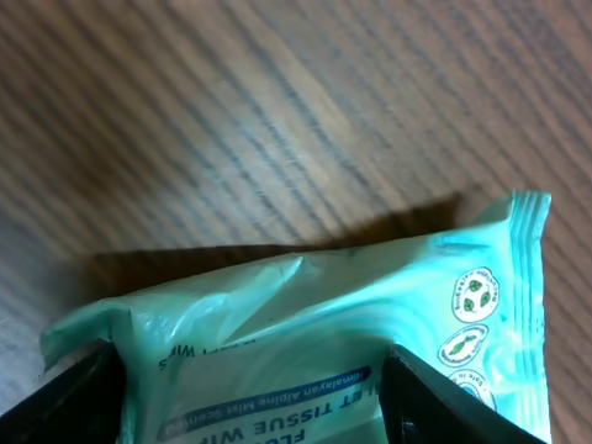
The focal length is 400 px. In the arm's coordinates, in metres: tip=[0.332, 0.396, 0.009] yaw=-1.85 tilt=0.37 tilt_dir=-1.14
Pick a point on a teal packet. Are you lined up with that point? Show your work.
Teal packet: at (253, 341)
Where the gripper would land: (250, 367)
Error right in the image: about -0.001 m
Error up in the image: about 0.011 m
Image right, in the arm's axes = (cos(yaw), sin(yaw)) = (cos(-1.85), sin(-1.85)) = (-0.276, -0.961)
Image up, in the arm's axes = (-sin(yaw), cos(yaw)) = (0.961, -0.276)
Move = error right * image right + error up * image up = -0.001 * (-0.276, -0.961) + 0.011 * (0.961, -0.276) = (0.011, -0.002) m
Target = tip + move = (0.332, 0.396) + (0.011, -0.002) = (0.343, 0.394) m
Distance to move = sqrt(0.011^2 + (-0.002)^2) = 0.011 m
Lined up (within 0.02 m)? 0.011 < 0.02, so yes
